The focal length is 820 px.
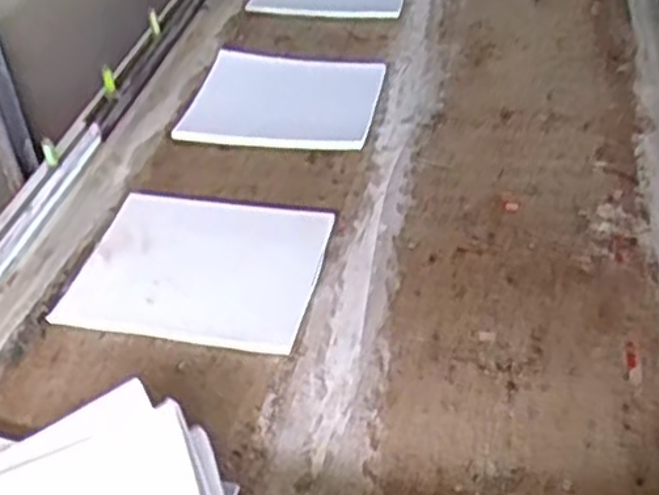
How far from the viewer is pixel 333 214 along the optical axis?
0.960 m

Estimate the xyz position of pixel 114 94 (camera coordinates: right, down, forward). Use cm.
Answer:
(-29.8, -21.2, 113.6)

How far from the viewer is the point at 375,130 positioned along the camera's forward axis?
1097mm

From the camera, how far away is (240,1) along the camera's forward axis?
1382 millimetres

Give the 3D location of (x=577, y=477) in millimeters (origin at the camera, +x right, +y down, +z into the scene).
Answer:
(217, 201, 711)

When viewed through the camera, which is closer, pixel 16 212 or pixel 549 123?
pixel 16 212

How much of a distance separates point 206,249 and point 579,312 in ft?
1.350

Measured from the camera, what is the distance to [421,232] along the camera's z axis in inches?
37.62

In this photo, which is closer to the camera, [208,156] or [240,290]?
[240,290]

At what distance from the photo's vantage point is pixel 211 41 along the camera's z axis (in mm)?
1301

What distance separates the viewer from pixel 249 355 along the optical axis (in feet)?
2.731

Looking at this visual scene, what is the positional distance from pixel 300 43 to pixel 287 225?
0.422m

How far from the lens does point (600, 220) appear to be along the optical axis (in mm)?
954

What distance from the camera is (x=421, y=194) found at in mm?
1000

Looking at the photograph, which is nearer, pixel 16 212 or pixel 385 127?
pixel 16 212

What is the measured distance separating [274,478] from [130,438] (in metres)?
0.142

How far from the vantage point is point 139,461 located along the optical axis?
63.9 cm

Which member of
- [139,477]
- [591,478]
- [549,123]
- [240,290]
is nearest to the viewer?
[139,477]

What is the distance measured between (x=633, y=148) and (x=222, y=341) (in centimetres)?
57.9

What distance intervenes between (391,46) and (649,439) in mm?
740

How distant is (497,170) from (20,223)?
0.577m

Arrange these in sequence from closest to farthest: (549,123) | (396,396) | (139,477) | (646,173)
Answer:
1. (139,477)
2. (396,396)
3. (646,173)
4. (549,123)

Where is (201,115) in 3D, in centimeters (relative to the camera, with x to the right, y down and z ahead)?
(-17.3, -17.8, 110.6)
